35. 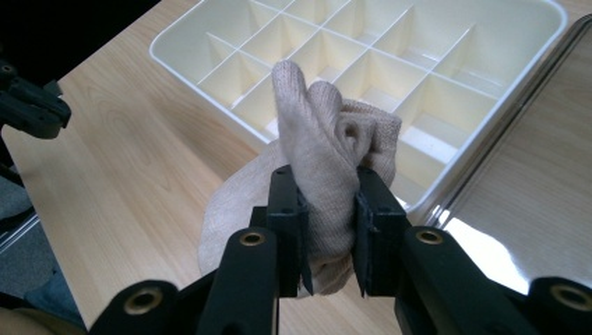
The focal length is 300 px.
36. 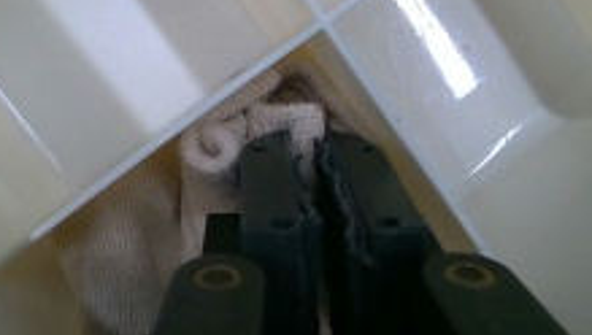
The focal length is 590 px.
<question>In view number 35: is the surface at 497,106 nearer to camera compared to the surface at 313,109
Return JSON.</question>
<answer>{"answer": false}</answer>
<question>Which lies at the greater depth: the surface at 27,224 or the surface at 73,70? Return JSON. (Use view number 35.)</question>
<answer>{"answer": "surface at 27,224"}</answer>
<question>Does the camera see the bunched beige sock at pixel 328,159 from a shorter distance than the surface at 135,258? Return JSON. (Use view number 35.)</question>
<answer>{"answer": true}</answer>
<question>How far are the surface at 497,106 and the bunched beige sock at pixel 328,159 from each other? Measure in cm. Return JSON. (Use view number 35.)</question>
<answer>{"answer_cm": 14.6}</answer>
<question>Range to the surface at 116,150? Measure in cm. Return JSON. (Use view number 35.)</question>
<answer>{"answer_cm": 35.2}</answer>
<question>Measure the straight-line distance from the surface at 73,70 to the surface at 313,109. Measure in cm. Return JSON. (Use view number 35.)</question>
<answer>{"answer_cm": 52.5}</answer>
